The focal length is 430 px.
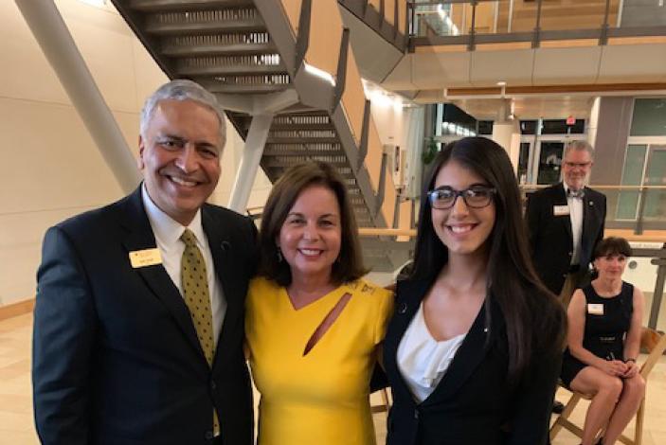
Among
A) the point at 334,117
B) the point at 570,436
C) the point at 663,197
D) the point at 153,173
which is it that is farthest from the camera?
the point at 663,197

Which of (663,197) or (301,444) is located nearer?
(301,444)

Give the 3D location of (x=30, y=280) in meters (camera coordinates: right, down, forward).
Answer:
(-3.60, 0.69, 5.09)

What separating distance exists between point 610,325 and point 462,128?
19.2 m

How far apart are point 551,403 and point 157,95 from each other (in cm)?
141

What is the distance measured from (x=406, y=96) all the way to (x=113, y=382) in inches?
537

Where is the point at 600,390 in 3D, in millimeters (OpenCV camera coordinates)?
(1518, 956, 2426)

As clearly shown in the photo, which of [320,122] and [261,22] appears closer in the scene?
[261,22]

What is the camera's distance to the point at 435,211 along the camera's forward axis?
49.1 inches

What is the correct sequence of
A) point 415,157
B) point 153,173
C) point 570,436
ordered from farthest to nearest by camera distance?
point 415,157 > point 570,436 > point 153,173

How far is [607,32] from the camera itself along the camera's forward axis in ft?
25.0

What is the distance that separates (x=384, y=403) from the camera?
2875 mm

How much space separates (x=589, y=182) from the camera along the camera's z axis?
11602 millimetres

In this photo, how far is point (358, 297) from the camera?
144 centimetres

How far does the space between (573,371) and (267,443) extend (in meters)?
2.00

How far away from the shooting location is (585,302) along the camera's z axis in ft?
8.63

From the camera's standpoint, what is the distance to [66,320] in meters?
1.07

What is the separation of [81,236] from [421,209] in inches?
37.8

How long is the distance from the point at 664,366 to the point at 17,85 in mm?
7071

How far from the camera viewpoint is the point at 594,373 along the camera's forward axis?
2.46m

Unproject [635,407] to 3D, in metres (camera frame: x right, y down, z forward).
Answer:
(1.73, 1.06, 2.44)

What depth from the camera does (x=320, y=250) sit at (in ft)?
4.61

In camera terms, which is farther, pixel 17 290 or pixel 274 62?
pixel 17 290
